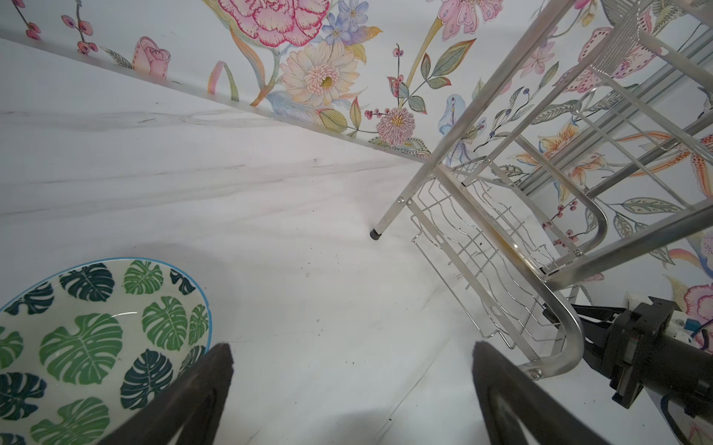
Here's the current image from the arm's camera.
Q: Which is the far one, the leaf bowl at pixel x=88, y=347 or point x=63, y=233?
A: The farther one is point x=63, y=233.
Q: How far is point x=313, y=45 from where the picture was taken? Give it in centimetres.
A: I'd estimate 42.2cm.
Q: Which sits in front relative to the camera, point x=541, y=148 or point x=346, y=218?
A: Going with point x=346, y=218.
Q: Say whether point x=144, y=302 sits closer to the lens than point x=242, y=316 does.
A: yes
Q: distance the leaf bowl at pixel x=88, y=347 and point x=144, y=302
Give it in centimetres.
A: They're about 4.2cm apart.
Q: So how far away from us is point x=309, y=280 in this picture? Give it in centimetres.
A: 30.7cm from the camera.
